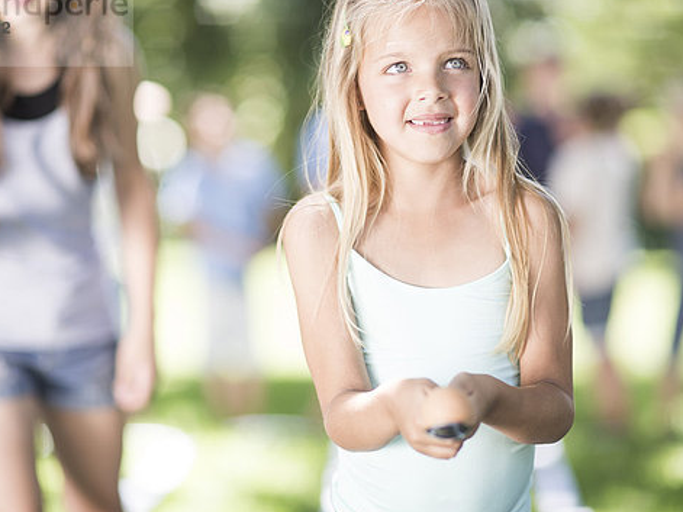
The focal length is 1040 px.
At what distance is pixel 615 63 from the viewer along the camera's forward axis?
1835 centimetres

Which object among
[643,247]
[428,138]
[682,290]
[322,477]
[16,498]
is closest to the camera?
[428,138]

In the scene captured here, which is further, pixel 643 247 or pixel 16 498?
pixel 643 247

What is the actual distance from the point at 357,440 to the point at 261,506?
116 inches

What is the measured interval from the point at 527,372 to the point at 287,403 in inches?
187

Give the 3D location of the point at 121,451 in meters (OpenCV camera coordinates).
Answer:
(-0.53, 0.47, 2.52)

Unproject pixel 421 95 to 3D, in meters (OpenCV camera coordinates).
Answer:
(0.12, -0.24, 1.58)

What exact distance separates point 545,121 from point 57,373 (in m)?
3.61

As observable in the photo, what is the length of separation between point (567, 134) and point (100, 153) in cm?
378

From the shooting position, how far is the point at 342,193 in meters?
1.73

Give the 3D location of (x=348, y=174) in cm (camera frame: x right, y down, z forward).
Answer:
(1, -13, 171)

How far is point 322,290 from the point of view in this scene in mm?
1651

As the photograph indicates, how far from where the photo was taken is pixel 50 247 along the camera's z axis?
2.43 m

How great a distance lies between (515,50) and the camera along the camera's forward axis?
14.5 metres

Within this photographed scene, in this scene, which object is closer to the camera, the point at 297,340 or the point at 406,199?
the point at 406,199

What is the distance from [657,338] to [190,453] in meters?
4.80

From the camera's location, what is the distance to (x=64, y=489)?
255 centimetres

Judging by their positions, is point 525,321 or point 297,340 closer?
point 525,321

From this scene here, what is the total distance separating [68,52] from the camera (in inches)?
96.4

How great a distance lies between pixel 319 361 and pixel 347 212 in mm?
244

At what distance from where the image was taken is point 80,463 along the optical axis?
2494 mm

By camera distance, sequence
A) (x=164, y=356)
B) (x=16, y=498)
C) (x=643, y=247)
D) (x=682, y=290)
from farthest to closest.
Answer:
(x=643, y=247) → (x=164, y=356) → (x=682, y=290) → (x=16, y=498)

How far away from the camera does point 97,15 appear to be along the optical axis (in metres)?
2.49
